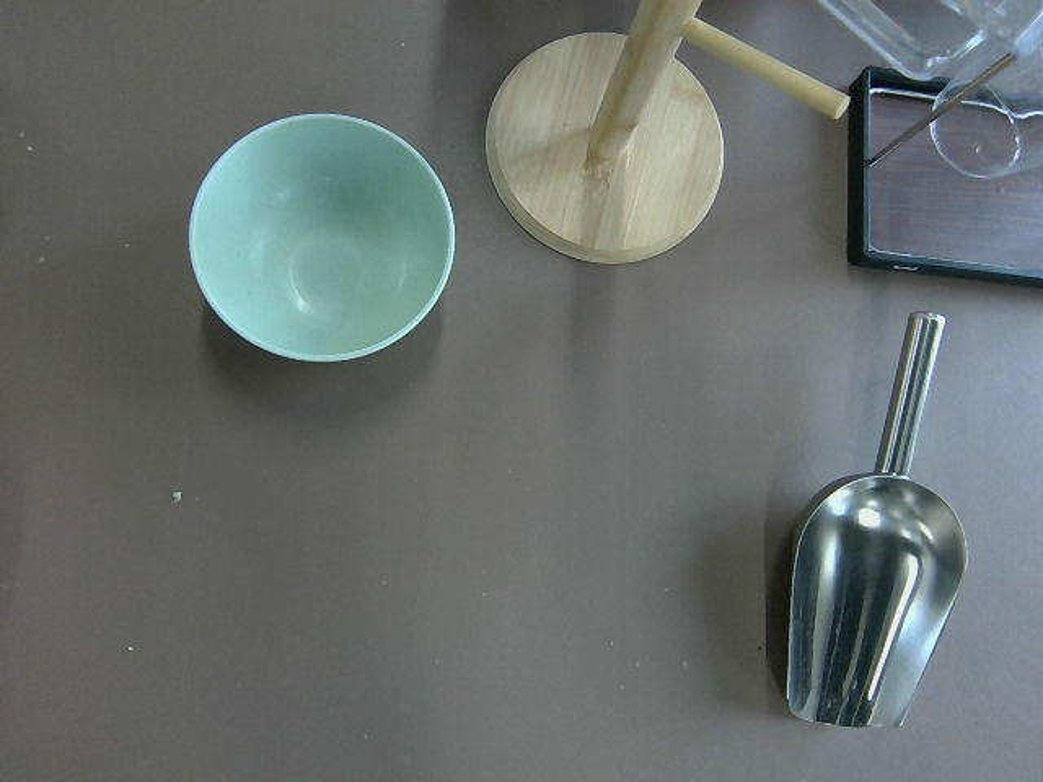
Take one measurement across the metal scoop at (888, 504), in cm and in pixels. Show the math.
Real size ≈ 23.3 cm
Endpoints: (858, 725), (914, 314)
Size in pixels = √((914 − 858)² + (725 − 314)²) = 415 px
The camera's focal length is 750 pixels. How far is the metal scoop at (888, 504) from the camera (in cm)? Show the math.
Depth = focal length × real size ÷ size in pixels = 750 × 23.3 ÷ 415 = 42.1 cm
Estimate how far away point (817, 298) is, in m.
0.48
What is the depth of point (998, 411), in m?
0.48
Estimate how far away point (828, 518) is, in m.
0.42
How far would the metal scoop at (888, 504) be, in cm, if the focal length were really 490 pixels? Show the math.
Depth = focal length × real size ÷ size in pixels = 490 × 23.3 ÷ 415 = 27.5 cm
